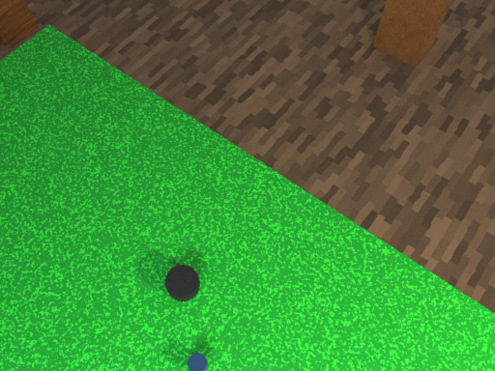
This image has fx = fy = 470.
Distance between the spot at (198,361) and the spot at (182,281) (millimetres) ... 114
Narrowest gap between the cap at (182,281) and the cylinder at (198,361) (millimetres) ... 79
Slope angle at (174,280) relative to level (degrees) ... 0
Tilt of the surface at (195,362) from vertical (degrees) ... 90
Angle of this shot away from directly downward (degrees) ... 29
